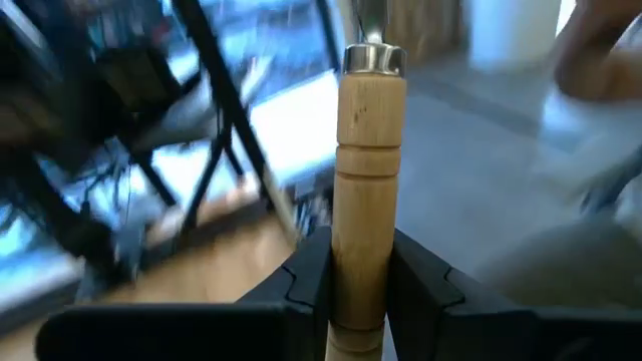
**Question:** Would you say the surface at (463,104) or the surface at (463,161) is farther from the camera?
**Answer:** the surface at (463,104)

**Question:** From where this photo was taken, how far away is the surface at (427,43) in m?
**Answer:** approximately 3.45 m

**Question:** For this image, is the camera closer to the surface at (393,312) or not, when compared with the surface at (253,268)? Reply YES or NO.
**Answer:** YES

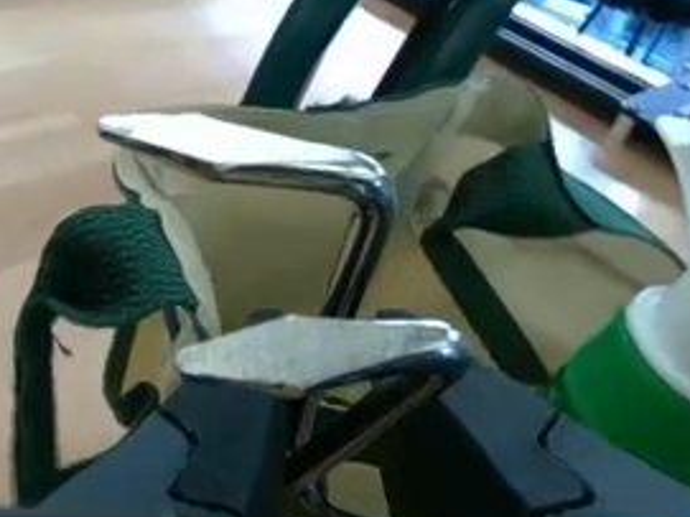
**Question:** Would you say the surface at (650,90) or the surface at (54,156) is farther from the camera?
**Answer:** the surface at (650,90)

**Question:** From where this photo was taken, how far away is the surface at (294,352) in m?
**Answer:** approximately 0.09 m

**Question:** For this image, is the camera closer to the surface at (189,362) or not, when compared with the surface at (653,141)? Reply YES or NO.
**Answer:** YES

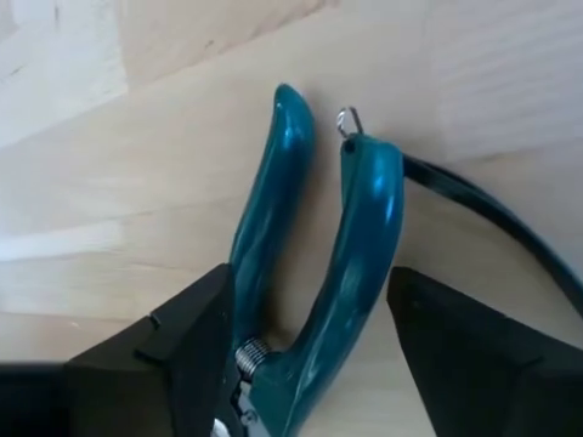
**Question:** Would you say the surface at (301,88) or the surface at (0,260) is farther from the camera?
**Answer:** the surface at (0,260)

**Question:** From where this photo was taken, how far away is the surface at (3,214) in m?
**Answer:** approximately 0.20 m

**Question:** For this image, is the camera closer to the surface at (530,118) or not, when compared with the surface at (215,23)? Reply YES or NO.
**Answer:** YES

